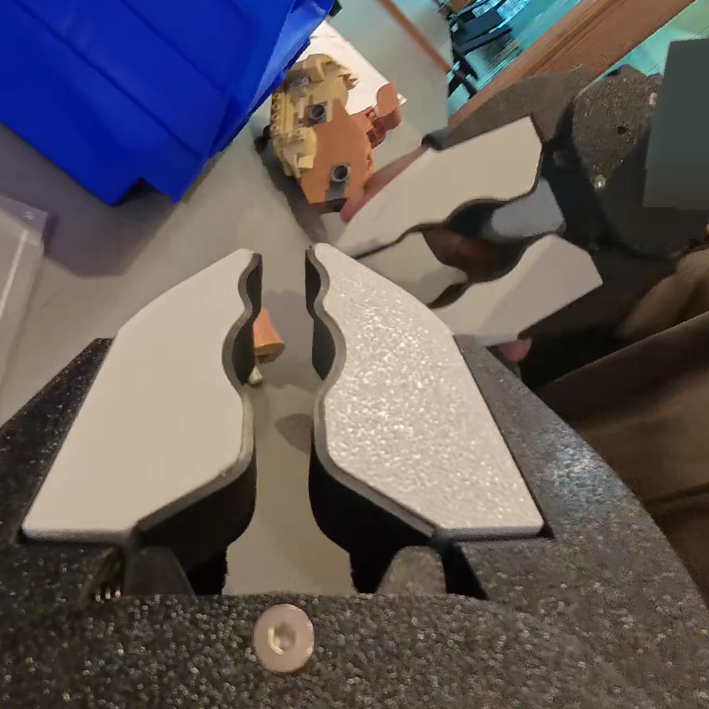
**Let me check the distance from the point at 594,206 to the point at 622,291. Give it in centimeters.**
3.4 cm

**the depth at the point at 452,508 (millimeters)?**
71 mm

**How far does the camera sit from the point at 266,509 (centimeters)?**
19.1 cm

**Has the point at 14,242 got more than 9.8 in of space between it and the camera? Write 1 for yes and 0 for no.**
0

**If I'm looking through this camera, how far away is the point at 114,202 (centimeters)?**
19.4 cm

